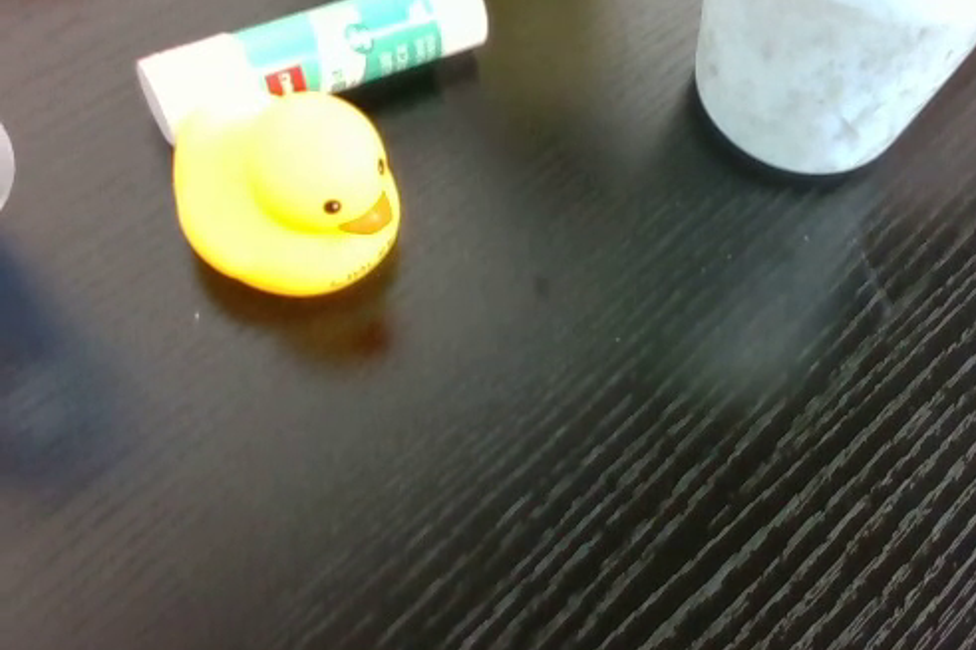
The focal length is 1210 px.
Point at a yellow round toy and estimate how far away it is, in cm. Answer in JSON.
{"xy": [285, 187], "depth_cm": 24.7}
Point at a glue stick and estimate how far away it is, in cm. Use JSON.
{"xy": [364, 38], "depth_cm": 29.3}
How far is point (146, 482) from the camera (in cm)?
24.7
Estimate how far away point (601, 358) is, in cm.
28.0
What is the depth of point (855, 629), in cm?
25.7
